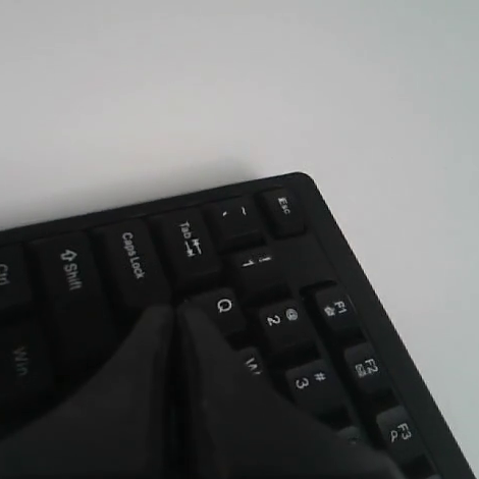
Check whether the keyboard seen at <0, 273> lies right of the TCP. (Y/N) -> N
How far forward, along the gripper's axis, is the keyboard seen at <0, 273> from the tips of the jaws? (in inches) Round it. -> 1 in
